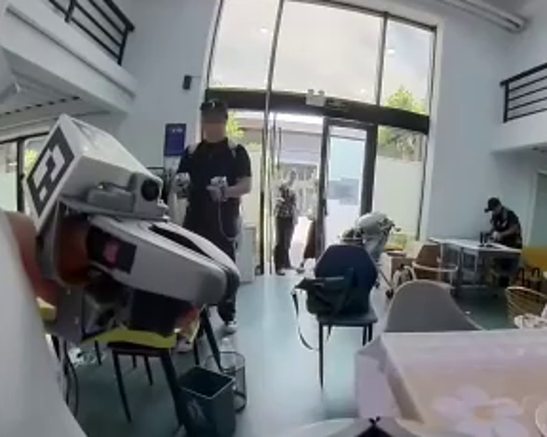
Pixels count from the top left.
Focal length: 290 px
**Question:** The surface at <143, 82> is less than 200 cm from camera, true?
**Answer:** No.

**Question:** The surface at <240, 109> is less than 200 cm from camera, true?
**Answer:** No.

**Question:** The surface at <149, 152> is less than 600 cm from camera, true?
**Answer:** Yes.

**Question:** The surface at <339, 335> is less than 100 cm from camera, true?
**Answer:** No.

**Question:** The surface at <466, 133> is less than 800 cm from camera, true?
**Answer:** Yes.

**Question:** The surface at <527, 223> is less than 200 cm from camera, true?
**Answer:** No.

